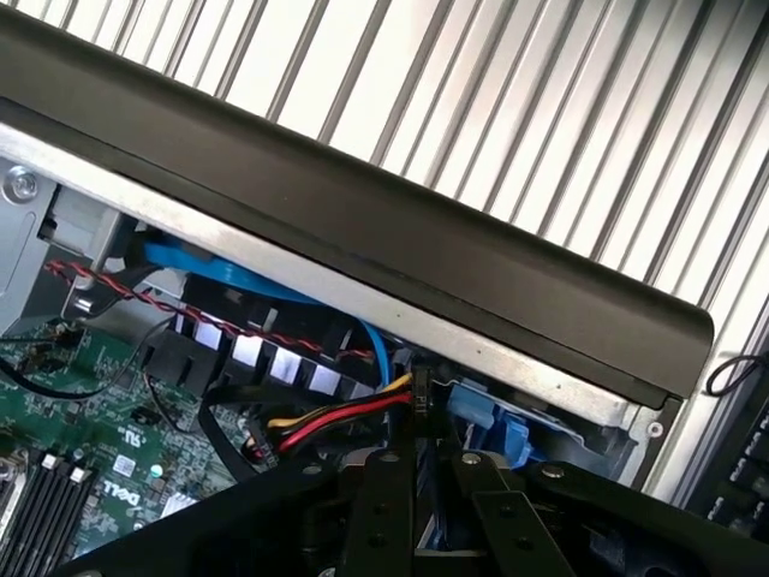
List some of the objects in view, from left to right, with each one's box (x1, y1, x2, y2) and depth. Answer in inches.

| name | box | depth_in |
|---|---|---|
| green motherboard | [0, 331, 233, 557] | 12.5 |
| black cable | [0, 319, 172, 401] | 12.0 |
| black memory slot | [22, 465, 71, 577] | 12.3 |
| black memory slot | [40, 476, 93, 575] | 12.5 |
| blue flat cable | [145, 240, 392, 386] | 6.8 |
| blue plastic clip | [447, 386, 495, 430] | 6.5 |
| blue plastic clip | [502, 414, 532, 469] | 7.1 |
| black keyboard | [686, 371, 769, 543] | 11.6 |
| black cable | [704, 351, 769, 398] | 12.3 |

